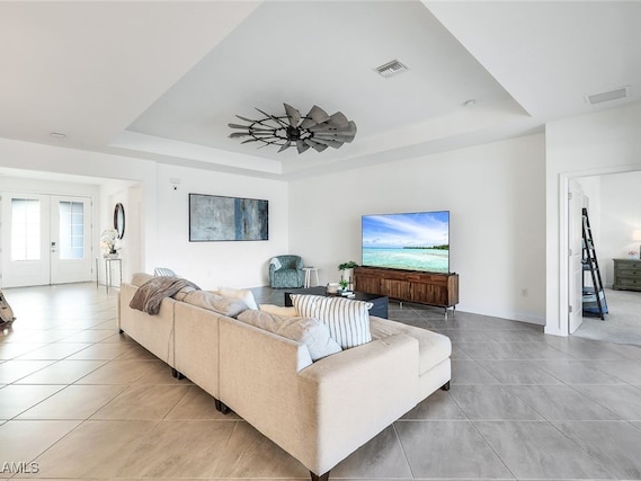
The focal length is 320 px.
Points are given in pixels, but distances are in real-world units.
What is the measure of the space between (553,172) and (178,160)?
568 cm

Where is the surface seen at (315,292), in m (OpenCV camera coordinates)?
(-0.06, 0.72, 4.39)

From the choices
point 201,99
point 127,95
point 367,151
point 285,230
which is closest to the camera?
point 127,95

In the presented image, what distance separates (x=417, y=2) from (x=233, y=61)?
1647 mm

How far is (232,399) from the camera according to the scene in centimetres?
206

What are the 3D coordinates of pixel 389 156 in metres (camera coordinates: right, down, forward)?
(1.16, -1.42, 5.37)

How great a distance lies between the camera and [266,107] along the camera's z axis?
158 inches

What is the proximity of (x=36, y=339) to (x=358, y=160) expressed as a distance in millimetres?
5162

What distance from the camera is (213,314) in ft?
7.52

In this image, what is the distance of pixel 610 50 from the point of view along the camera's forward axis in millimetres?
2416

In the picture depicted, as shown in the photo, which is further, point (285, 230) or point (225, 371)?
point (285, 230)

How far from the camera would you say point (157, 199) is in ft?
19.1

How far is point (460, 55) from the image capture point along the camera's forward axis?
9.35ft

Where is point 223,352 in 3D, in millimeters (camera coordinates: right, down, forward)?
(-647, 747, 2136)

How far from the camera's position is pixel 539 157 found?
4.23 meters

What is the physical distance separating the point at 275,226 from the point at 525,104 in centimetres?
554

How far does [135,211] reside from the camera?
6.51 meters

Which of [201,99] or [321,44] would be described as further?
[201,99]

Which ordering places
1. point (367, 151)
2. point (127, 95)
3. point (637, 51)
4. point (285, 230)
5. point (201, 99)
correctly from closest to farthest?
1. point (637, 51)
2. point (127, 95)
3. point (201, 99)
4. point (367, 151)
5. point (285, 230)

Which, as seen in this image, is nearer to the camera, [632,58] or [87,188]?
[632,58]

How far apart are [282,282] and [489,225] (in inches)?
166

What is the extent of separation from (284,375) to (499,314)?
4093mm

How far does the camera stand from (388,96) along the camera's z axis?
3.72 m
